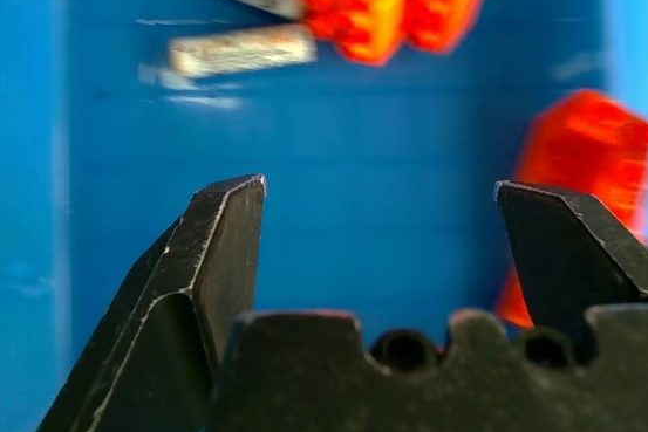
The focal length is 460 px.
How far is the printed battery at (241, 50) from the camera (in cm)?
16.8
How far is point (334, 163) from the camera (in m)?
0.173
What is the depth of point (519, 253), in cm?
9.6
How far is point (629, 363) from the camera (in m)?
0.053
